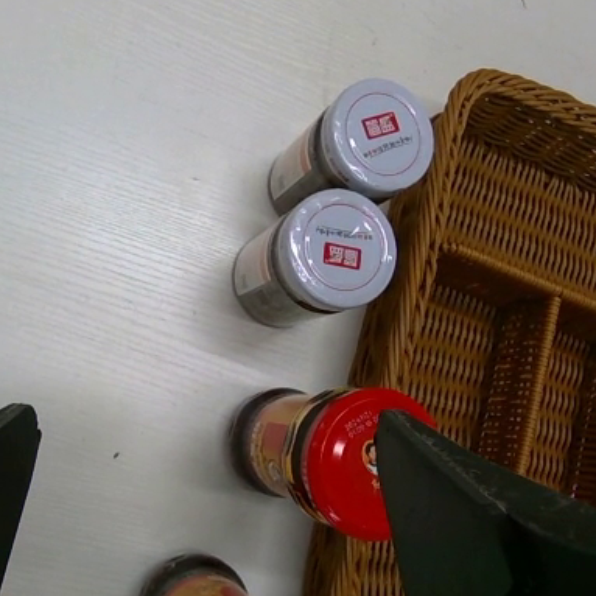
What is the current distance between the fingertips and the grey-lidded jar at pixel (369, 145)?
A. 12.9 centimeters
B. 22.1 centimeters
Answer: B
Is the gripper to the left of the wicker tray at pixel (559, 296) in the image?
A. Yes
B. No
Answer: A
